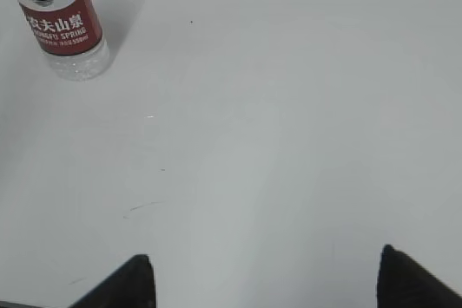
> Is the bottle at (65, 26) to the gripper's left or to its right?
Left, judging by the image.
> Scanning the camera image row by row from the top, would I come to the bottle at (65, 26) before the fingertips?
Yes.
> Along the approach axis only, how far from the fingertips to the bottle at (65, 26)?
About 328 mm, forward only.
